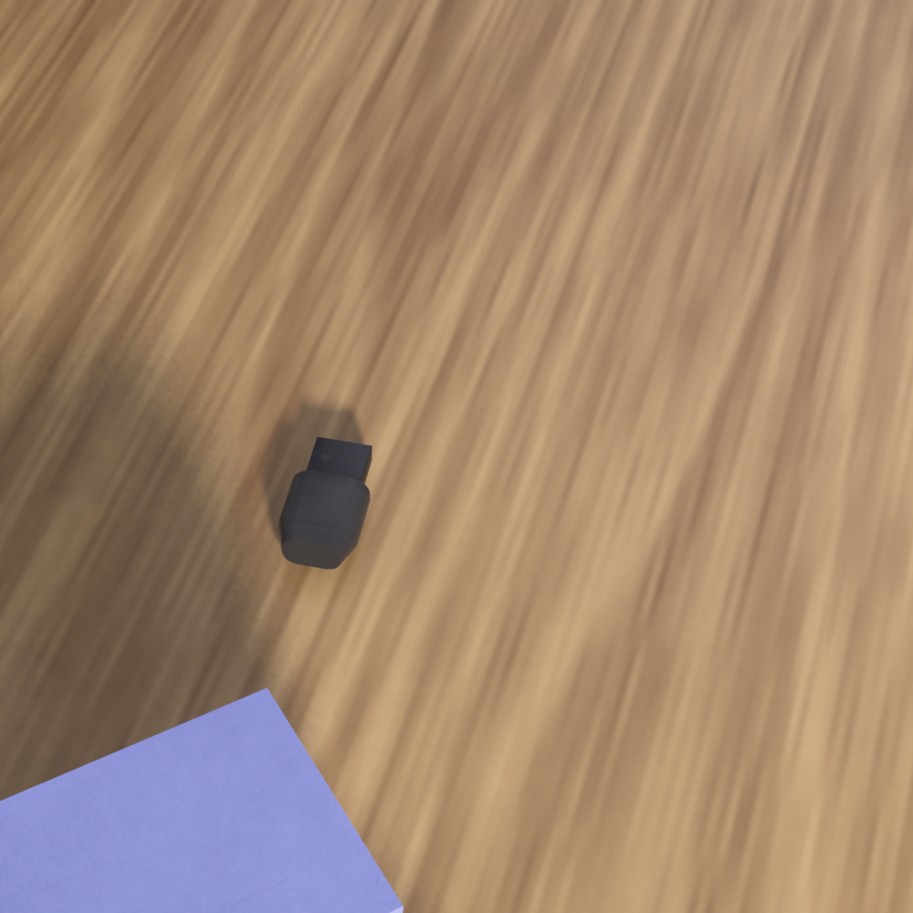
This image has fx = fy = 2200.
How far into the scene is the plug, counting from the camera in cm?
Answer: Around 44.9 cm
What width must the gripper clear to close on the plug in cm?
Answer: Around 1.7 cm
